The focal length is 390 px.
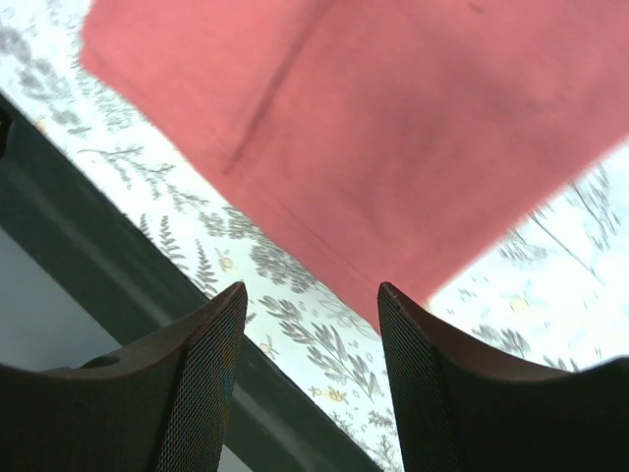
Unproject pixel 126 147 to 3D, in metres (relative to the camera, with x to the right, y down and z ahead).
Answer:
(-0.131, -0.064, 0.266)

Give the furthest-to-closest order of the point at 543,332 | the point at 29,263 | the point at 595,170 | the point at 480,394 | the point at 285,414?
the point at 29,263, the point at 285,414, the point at 543,332, the point at 595,170, the point at 480,394

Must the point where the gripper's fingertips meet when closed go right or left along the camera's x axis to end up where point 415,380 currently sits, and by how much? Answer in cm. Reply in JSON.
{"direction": "right", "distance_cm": 2.6}

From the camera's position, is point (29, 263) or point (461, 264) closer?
point (461, 264)

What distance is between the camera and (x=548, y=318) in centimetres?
21.2

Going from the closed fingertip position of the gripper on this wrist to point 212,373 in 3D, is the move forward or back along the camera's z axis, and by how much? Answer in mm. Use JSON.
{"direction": "back", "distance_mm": 48}

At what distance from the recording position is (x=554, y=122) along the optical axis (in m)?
0.175

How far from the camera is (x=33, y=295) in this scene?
37.5cm

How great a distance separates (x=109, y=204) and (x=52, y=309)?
160 mm

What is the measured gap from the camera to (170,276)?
300 millimetres

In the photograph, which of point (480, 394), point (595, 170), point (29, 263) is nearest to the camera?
point (480, 394)

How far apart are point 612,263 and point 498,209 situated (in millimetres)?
60

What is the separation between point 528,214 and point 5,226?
0.419 metres

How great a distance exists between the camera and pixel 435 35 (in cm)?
17.9

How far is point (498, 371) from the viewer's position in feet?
0.216

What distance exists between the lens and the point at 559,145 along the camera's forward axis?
0.585 feet

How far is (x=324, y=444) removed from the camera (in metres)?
0.315

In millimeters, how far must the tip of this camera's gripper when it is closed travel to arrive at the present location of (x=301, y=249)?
92

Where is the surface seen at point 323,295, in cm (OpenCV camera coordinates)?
(0.6, 3.7, 25.8)

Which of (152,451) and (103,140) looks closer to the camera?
(152,451)

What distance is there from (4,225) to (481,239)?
0.398 metres

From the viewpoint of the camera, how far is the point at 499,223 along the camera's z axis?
0.202 metres

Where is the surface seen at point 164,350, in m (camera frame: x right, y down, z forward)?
(-0.032, 0.024, 0.082)

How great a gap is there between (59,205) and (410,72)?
0.947 feet

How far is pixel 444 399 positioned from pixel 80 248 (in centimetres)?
33.7

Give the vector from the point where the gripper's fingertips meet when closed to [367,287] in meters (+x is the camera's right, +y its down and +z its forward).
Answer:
(0.033, 0.010, 0.087)

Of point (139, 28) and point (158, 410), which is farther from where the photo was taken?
point (139, 28)
